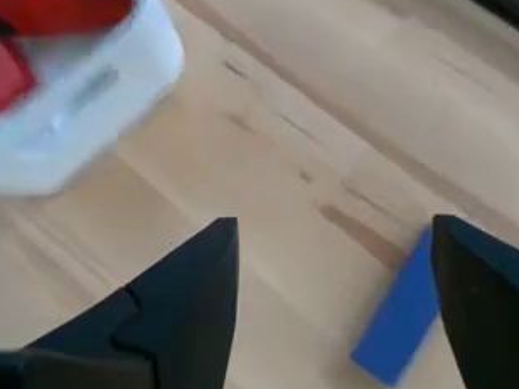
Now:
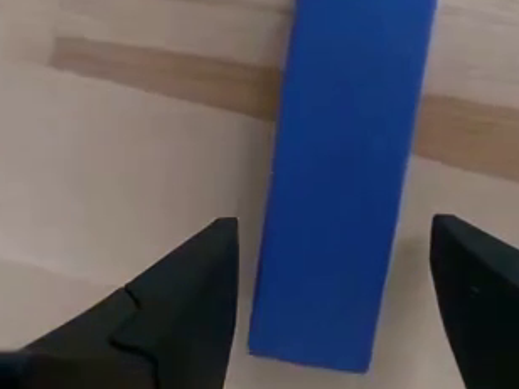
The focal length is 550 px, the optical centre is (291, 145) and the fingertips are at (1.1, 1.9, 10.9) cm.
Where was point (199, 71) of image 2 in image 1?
[376, 240]
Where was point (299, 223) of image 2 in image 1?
[394, 311]
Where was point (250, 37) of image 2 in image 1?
[401, 237]
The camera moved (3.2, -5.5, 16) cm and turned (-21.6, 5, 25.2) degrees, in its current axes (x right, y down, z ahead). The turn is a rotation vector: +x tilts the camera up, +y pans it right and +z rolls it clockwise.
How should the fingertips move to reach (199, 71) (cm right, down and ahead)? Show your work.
In image 1: (376, 240)
Lens distortion: small
Without the rotation = (376, 240) rotated by (21.6, -5, -25.2) degrees = (316, 1)
Shift in x = 316 - 199 = 117 px
Pixels from centre = 316 - 291 = 25 px
Depth = (focal length * move right - pixels from centre * move ahead) / shift = (550 * 3.2 - 25 * 16) / 117 = (1760 - 400) / 117 = 1360 / 117 = 11.6 cm
Right of the camera = (x - centre x) * depth / focal length = (199 - 291) * 11.6 / 550 = -1.9 cm
Down from the camera = (y - centre y) * depth / focal length = (71 - 145) * 11.6 / 550 = -1.6 cm
Offset = (right, down, depth) - fingertips = (-1.9, -1.6, 11.6) - (1.1, 1.9, 10.9) = (-3.0, -3.5, 0.7) cm
Between the fingers? no
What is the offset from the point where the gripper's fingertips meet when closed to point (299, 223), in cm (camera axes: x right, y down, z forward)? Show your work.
In image 1: (394, 311)
Lens distortion: small
Without the rotation = (394, 311) rotated by (21.6, -5, -25.2) degrees = (358, 58)
Shift in y = 58 - 223 = -165 px
Pixels from centre = 58 - 145 = -87 px
Depth = (focal length * move down - pixels from centre * move ahead) / shift = (550 * (-5.5) - (-87) * 16) / (-165) = (-3025 - (-1392)) / (-165) = -1633 / (-165) = 9.9 cm
Right of the camera = (x - centre x) * depth / focal length = (299 - 291) * 9.9 / 550 = 0.1 cm
Down from the camera = (y - centre y) * depth / focal length = (223 - 145) * 9.9 / 550 = 1.4 cm
Offset = (right, down, depth) - fingertips = (0.1, 1.4, 9.9) - (1.1, 1.9, 10.9) = (-1.0, -0.5, -1.0) cm
Between the fingers? yes
